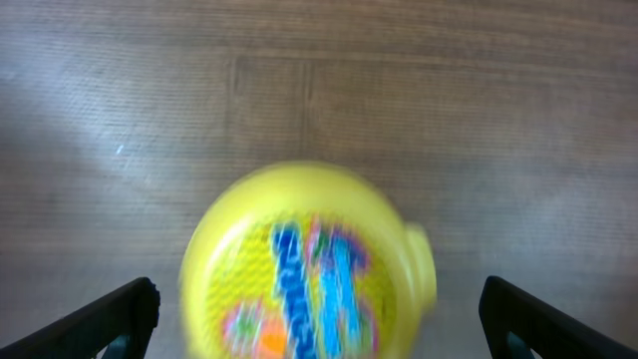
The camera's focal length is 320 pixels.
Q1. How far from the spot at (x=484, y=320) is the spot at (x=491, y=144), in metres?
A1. ~0.110 m

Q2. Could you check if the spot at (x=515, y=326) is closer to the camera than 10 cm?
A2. yes

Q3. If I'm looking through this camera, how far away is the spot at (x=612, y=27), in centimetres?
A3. I'd say 18.3 cm.

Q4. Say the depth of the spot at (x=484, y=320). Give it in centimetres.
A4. Its depth is about 9.3 cm.

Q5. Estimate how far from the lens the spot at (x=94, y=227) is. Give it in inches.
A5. It's about 5.8 in away.

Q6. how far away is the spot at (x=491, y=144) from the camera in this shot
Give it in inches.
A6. Maybe 6.8 in.

